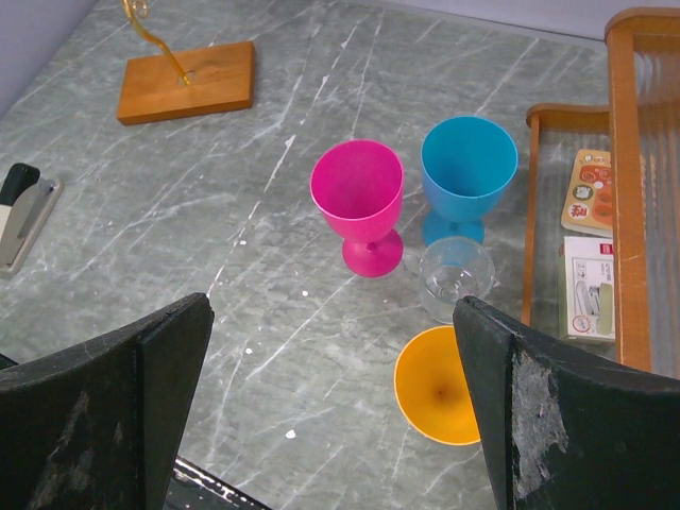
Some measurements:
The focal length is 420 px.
- In the camera's view, which way would the pink cup at (357, 177) need to slide to line up with the blue cup at (469, 154): left or right? Answer in JSON.
- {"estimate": "right"}
- For someone opposite the camera, to bring the pink cup at (357, 177) closer to the blue cup at (469, 154), should I say move it to your right or left? Answer in JSON.
- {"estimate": "left"}
